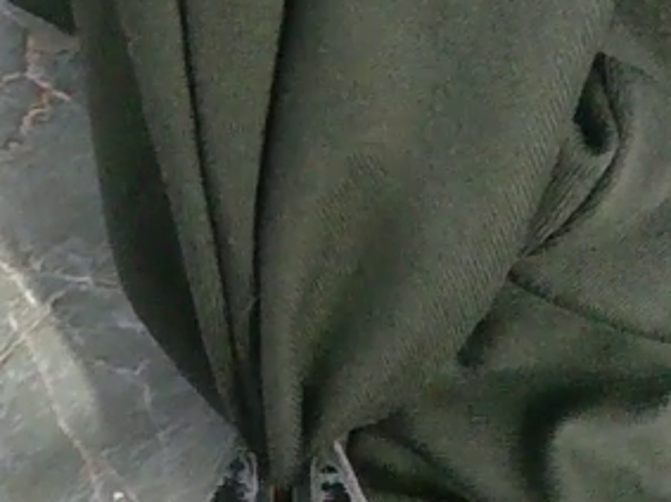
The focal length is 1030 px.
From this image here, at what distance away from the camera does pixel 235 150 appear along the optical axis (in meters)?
0.111

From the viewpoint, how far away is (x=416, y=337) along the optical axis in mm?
119

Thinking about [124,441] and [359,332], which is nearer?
[359,332]

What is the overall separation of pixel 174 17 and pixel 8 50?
0.043 metres

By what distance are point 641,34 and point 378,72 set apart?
0.056m

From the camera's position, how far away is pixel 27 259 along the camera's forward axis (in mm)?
142

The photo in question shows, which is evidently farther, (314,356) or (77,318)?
(77,318)

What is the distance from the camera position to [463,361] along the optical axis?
6.01 inches

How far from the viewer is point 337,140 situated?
113 mm

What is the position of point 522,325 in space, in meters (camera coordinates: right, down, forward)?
(0.027, 0.011, 0.152)

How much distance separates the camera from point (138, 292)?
133 mm

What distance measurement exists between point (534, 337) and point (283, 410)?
5.1 cm

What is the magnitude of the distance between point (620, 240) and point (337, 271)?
0.133 feet

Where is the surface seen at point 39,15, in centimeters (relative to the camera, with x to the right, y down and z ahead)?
(-4.0, -3.2, 14.0)

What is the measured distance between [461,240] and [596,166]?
0.022 metres

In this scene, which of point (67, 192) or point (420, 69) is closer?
point (420, 69)

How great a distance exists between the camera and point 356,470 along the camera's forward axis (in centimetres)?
15.5

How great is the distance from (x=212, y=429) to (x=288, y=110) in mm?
60

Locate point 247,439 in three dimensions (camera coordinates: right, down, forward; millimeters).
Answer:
(-11, 23, 121)

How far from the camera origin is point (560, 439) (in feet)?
0.494

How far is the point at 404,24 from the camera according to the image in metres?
0.113
